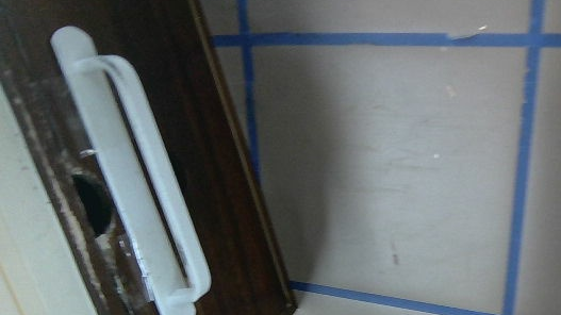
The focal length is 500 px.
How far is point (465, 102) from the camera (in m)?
0.392
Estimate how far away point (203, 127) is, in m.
0.411
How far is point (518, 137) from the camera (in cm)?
38.8
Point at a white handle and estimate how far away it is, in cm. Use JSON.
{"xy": [83, 67], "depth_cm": 29.6}
